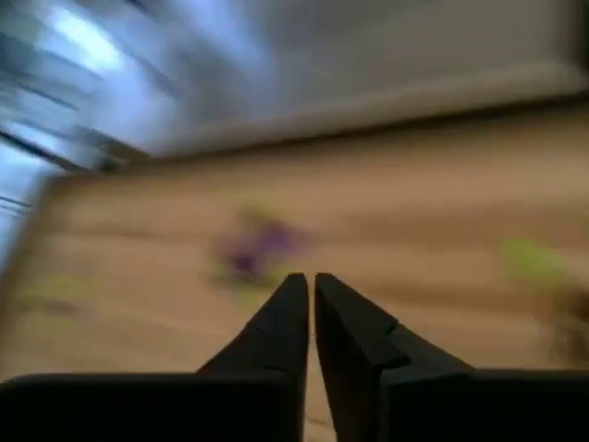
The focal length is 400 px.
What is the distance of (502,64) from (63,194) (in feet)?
1.92

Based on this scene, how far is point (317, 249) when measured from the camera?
1.088ft

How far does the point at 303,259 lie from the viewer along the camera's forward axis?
0.33 m

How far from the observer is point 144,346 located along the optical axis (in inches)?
15.18

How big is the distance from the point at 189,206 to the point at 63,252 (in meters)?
0.23

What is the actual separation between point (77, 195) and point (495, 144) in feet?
1.74

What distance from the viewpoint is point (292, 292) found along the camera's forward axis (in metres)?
0.09

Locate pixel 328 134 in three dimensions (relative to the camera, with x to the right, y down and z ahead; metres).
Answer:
(0.031, -0.080, 0.372)

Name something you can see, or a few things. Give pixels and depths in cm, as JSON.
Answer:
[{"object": "blurred purple trinket", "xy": [263, 246], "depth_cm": 36.1}]

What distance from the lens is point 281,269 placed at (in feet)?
1.12

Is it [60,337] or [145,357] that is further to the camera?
[60,337]

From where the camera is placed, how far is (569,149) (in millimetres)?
266

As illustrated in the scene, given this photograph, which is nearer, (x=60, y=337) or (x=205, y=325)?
(x=205, y=325)

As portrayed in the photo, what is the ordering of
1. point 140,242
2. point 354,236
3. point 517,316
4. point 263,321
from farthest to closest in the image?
point 140,242, point 354,236, point 517,316, point 263,321

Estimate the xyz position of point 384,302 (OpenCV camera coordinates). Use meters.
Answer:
(0.064, 0.058, 0.288)

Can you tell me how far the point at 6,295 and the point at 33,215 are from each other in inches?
5.01

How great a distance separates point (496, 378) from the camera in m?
0.04

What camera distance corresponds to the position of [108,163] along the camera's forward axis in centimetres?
54.3
